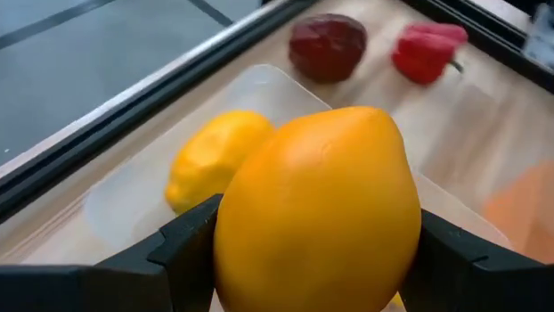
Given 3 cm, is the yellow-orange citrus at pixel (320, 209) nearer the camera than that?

No

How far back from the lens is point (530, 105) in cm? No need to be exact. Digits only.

40

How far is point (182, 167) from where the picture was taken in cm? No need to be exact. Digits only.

20

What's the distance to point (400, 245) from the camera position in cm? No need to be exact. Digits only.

7

